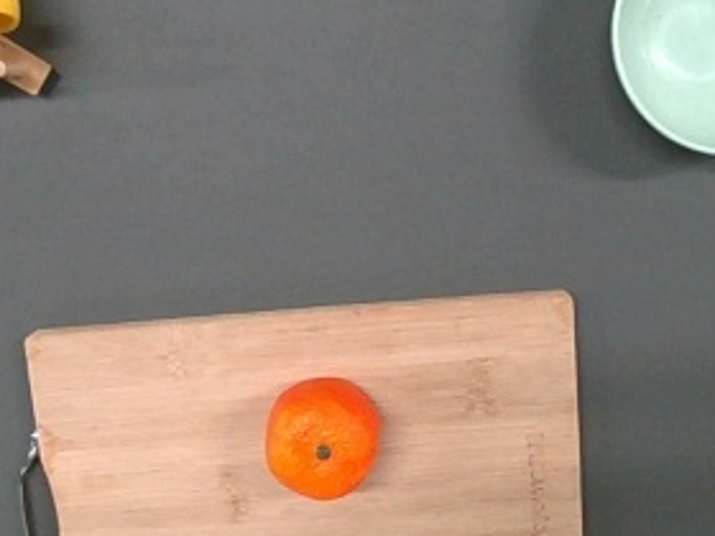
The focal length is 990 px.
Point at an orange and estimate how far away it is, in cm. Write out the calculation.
Position in the image: (325, 435)
Endpoints: (324, 379), (324, 498)
Apparent size = 498 - 379 = 119 px
Actual size ~ 6.7 cm
Distance from the camera = focal length * actual size / apparent size = 990 * 6.7 / 119 = 55.7 cm
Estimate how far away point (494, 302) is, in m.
0.585
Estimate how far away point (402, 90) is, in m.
0.580
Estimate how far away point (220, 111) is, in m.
0.585
